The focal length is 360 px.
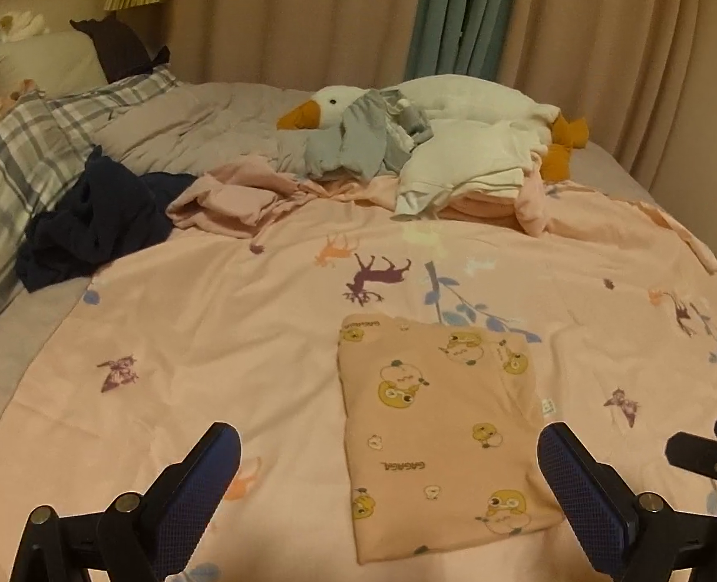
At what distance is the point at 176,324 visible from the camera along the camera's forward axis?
0.381 meters

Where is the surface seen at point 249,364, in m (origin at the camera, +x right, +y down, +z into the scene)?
(-0.110, 0.072, 0.349)

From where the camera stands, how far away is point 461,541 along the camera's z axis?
0.218 metres

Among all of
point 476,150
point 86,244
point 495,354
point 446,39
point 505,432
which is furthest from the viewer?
point 446,39

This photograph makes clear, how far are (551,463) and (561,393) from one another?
0.313m

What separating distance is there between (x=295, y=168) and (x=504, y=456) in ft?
1.979

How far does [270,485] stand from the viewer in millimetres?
250

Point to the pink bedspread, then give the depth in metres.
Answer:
(205, 331), 0.378 metres

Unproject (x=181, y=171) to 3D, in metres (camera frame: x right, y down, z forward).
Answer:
(-0.371, -0.252, 0.665)

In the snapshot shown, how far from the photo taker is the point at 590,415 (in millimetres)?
321

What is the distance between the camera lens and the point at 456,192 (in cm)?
59.8

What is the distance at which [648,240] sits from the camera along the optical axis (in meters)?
0.644

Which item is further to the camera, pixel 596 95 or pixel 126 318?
pixel 596 95

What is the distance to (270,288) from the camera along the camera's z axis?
44.8 cm

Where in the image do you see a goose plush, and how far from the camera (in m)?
(329, 108), 0.834 m

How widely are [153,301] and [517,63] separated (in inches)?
56.13

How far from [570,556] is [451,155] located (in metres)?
0.625

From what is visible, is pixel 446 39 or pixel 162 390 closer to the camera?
pixel 162 390

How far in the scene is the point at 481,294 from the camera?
1.577 feet
